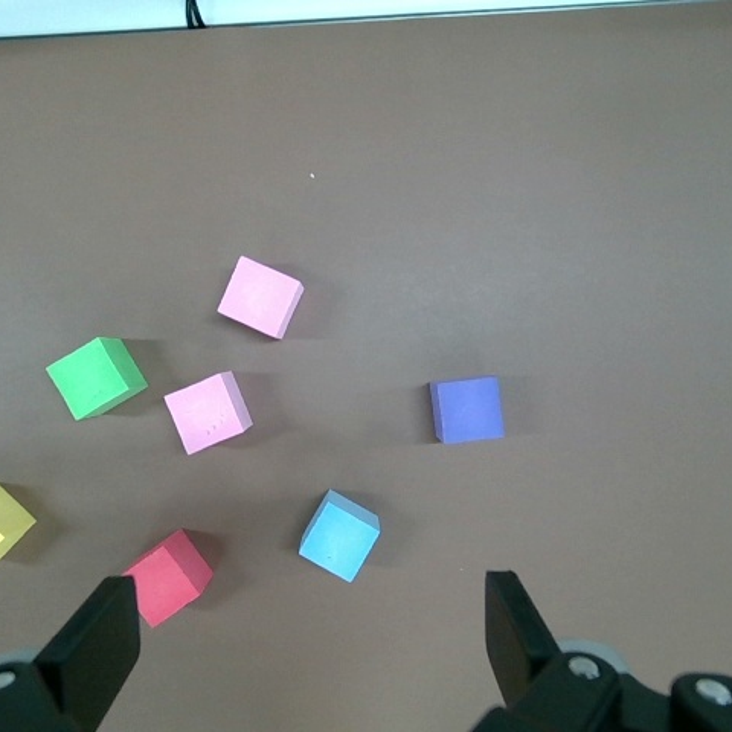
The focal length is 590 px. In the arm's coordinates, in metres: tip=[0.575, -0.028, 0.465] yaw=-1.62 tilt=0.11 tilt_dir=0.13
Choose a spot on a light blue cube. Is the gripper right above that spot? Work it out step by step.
Light blue cube: pixel (342, 532)
Going straight down, the gripper lands at: (346, 420)
Offset right in the picture ≈ -0.004 m
Offset up in the picture ≈ -0.105 m
Picture right, in the arm's axes = (cos(yaw), sin(yaw)) = (cos(-1.62), sin(-1.62)) = (-0.049, -0.999)
Picture up, in the arm's axes = (-sin(yaw), cos(yaw)) = (0.999, -0.049)
Move = offset right × picture right + offset up × picture up = -0.004 × (-0.049, -0.999) + (-0.105) × (0.999, -0.049) = (-0.105, 0.009) m
New position = tip + move = (0.575, -0.028) + (-0.105, 0.009) = (0.470, -0.019) m
Length of the move = √((-0.105)² + 0.009²) = 0.105 m
Lined up (within 0.02 m)? 0.105 ≥ 0.02, so no
